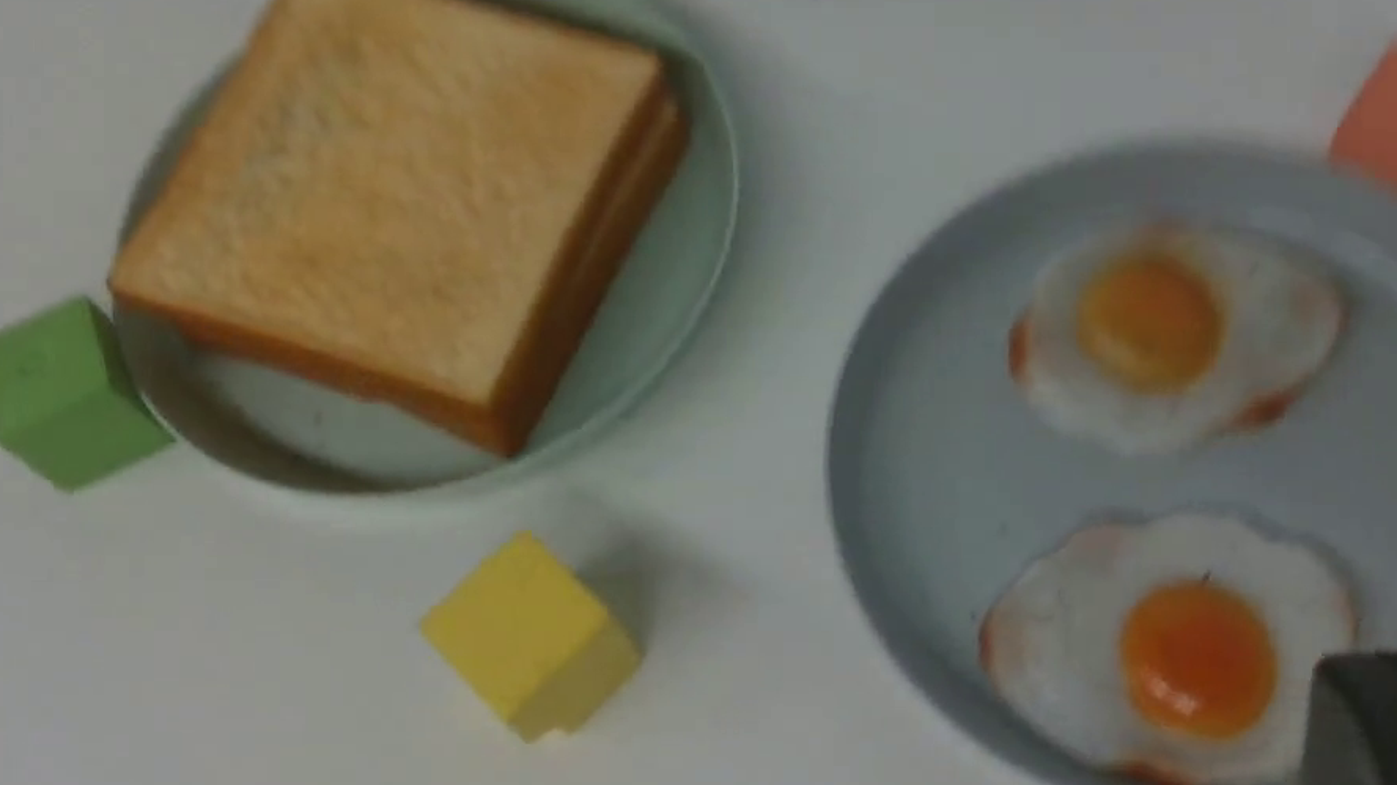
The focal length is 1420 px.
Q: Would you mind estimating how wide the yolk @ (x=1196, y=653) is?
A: 1.4 inches
